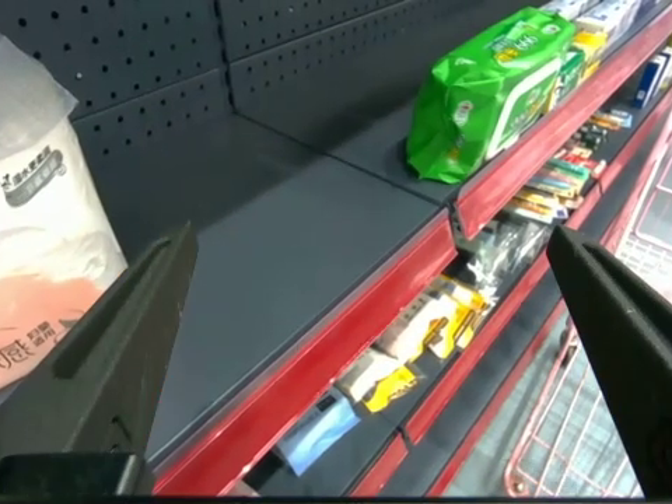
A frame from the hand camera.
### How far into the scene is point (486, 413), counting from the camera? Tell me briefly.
1059 mm, roughly.

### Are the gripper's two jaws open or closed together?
The jaws are open, with a wide gap between them.

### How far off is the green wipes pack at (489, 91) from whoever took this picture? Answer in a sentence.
That's 353 mm.

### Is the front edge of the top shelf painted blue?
No, it's red.

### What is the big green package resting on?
A dark grey shelf with a red edge.

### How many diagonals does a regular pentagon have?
A regular pentagon has five diagonals.

